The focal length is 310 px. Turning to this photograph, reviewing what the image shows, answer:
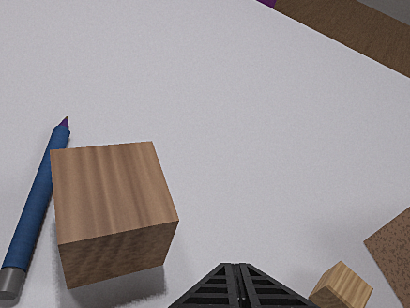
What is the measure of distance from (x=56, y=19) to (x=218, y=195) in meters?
0.24

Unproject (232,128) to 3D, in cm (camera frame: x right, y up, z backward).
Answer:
(2.3, 2.1, -25.6)

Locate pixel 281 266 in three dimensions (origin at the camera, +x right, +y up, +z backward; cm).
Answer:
(4.6, -6.7, -18.2)

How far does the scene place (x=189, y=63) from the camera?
0.31m

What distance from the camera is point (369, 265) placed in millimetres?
198

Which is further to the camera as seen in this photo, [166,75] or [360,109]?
[360,109]

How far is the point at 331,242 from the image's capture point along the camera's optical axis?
20.3 cm

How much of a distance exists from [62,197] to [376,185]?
0.781ft

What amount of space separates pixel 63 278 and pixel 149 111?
137 millimetres

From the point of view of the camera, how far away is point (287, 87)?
1.067ft

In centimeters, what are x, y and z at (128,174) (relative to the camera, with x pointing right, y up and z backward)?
(-3.5, -0.9, -14.1)

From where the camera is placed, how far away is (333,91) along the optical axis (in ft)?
1.13

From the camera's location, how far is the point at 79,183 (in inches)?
5.19

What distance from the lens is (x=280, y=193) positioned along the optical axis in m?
0.22

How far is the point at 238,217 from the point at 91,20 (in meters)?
0.25

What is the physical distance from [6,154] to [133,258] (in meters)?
0.11

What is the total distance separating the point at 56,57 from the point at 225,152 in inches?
6.43

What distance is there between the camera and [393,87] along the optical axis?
15.44 inches

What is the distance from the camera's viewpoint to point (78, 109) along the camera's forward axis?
228 millimetres
